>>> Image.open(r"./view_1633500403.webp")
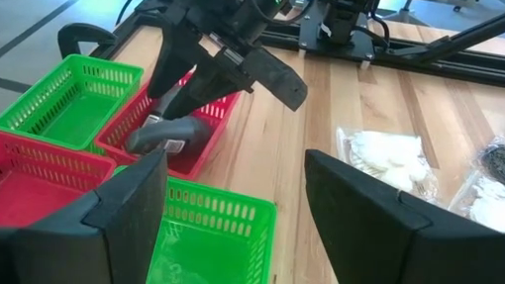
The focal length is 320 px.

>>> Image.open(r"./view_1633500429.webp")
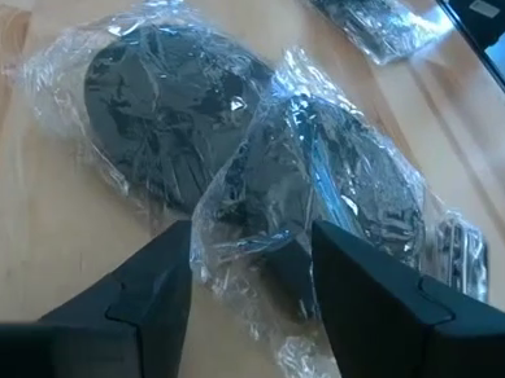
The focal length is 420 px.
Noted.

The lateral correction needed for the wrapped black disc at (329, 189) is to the right.
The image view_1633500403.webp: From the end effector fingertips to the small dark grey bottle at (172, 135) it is 8.9 inches.
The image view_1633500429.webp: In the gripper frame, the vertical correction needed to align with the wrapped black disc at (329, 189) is 0.3 inches up.
